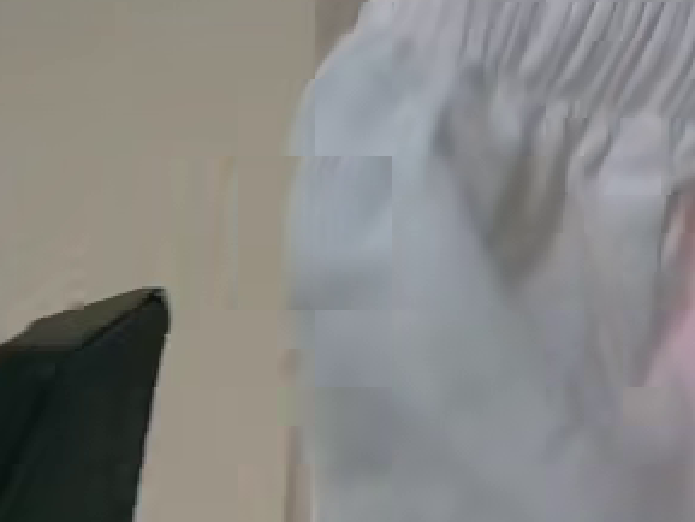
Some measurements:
### Which is closest to the camera between the spot at <275, 429> and the spot at <191, 224>?
the spot at <275, 429>

### Nearer to camera: the spot at <251, 518>, or the spot at <44, 330>?
the spot at <44, 330>

### What depth does the camera see the spot at <49, 477> at? Roughly is fine. Don't use digits.
seven centimetres

### How far back from the lens is the spot at <236, 123>? Roughly is fine. Don't use digits.
forty-one centimetres

### What distance is the spot at <152, 145> from the camera at? Roughly is fine. Don't use digits.
forty-four centimetres

### how far away is the spot at <152, 145> from the spot at <251, 518>
Roughly is fine. Don't use digits.
twenty centimetres

